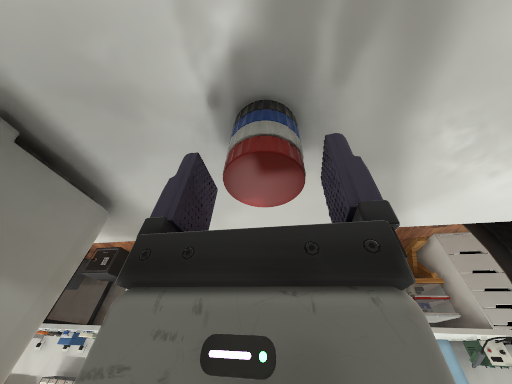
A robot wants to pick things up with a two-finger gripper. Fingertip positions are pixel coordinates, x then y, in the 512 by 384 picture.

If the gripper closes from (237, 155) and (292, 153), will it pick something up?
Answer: No

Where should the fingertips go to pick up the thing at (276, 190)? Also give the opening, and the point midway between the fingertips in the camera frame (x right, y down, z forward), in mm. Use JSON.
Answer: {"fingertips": [[214, 152], [315, 154]], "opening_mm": 76, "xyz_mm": [6, -29, 142]}

